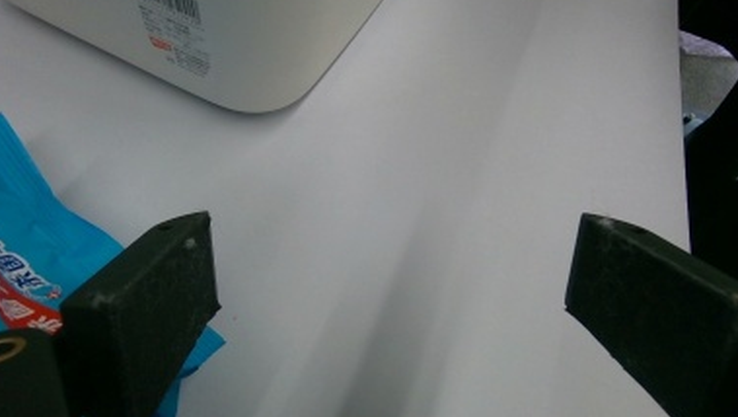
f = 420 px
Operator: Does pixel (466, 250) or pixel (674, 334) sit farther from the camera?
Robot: pixel (466, 250)
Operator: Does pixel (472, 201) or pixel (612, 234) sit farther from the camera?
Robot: pixel (472, 201)
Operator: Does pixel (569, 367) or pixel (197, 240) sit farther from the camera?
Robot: pixel (569, 367)
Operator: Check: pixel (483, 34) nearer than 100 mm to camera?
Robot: no
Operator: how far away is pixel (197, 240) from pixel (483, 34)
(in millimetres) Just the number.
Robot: 235
